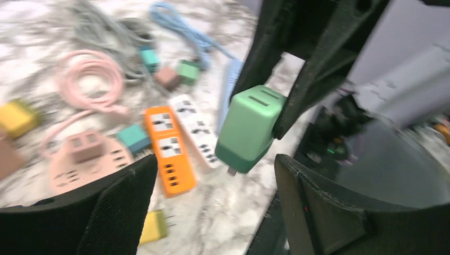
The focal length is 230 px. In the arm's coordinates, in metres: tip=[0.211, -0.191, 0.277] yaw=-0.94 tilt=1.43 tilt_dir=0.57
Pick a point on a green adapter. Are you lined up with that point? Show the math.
Green adapter: at (245, 136)
Going straight down, the gripper lands at: (215, 158)
Error right in the image: about 0.008 m
Error up in the image: about 0.003 m
Image right, in the arm's axes = (cos(yaw), sin(yaw)) = (cos(-0.94), sin(-0.94)) = (0.590, -0.808)
Image up, in the arm's axes = (-sin(yaw), cos(yaw)) = (0.808, 0.590)
Move = error right * image right + error up * image up = 0.008 * (0.590, -0.808) + 0.003 * (0.808, 0.590) = (0.007, -0.005) m
Goal = tip + move = (0.211, -0.191) + (0.007, -0.005) = (0.218, -0.196) m
Distance to move = sqrt(0.007^2 + (-0.005)^2) = 0.009 m
Lined up (within 0.02 m)? 0.009 < 0.02, so yes
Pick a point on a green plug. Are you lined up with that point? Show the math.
Green plug: at (188, 70)
Going straight down, the gripper lands at: (215, 158)
Error right in the image: about 0.018 m (as if seen from straight overhead; perspective puts the point's pixel left of the landing spot)
Error up in the image: about 0.304 m
Image right, in the arm's axes = (cos(yaw), sin(yaw)) = (cos(-0.94), sin(-0.94)) = (0.590, -0.808)
Image up, in the arm's axes = (-sin(yaw), cos(yaw)) = (0.808, 0.590)
Move = error right * image right + error up * image up = 0.018 * (0.590, -0.808) + 0.304 * (0.808, 0.590) = (0.256, 0.165) m
Goal = tip + move = (0.211, -0.191) + (0.256, 0.165) = (0.467, -0.026) m
Distance to move = sqrt(0.256^2 + 0.165^2) = 0.305 m
Lined up (within 0.02 m)? 0.305 >= 0.02, so no
